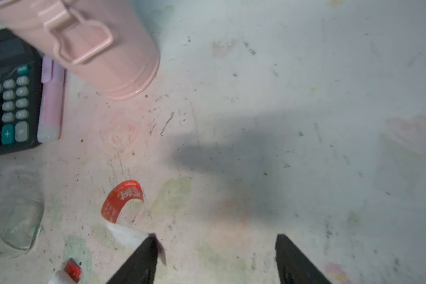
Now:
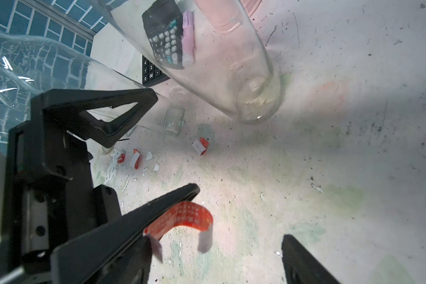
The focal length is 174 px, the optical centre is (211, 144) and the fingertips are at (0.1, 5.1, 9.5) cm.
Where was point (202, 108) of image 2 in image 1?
[72, 209]
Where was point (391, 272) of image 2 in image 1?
out of view
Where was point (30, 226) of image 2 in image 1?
out of view
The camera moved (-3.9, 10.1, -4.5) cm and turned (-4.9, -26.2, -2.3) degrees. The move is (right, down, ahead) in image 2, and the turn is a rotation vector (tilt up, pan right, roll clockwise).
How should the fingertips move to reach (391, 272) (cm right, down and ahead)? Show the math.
Match in image 1: out of view, so can't triangulate
Depth ≈ 14.0 cm
Right of the camera ≈ 14.6 cm
Down from the camera ≈ 9.7 cm
Offset = (right, down, depth) − fingertips = (14.6, 9.7, 14.0) − (0.1, 5.1, 9.5) = (14.5, 4.6, 4.5) cm
Between the fingers? no
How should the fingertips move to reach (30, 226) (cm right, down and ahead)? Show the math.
Match in image 1: out of view, so can't triangulate
Depth ≈ 9.1 cm
Right of the camera ≈ -9.5 cm
Down from the camera ≈ 4.0 cm
Offset = (right, down, depth) − fingertips = (-9.5, 4.0, 9.1) − (0.1, 5.1, 9.5) = (-9.6, -1.1, -0.4) cm
Between the fingers? no
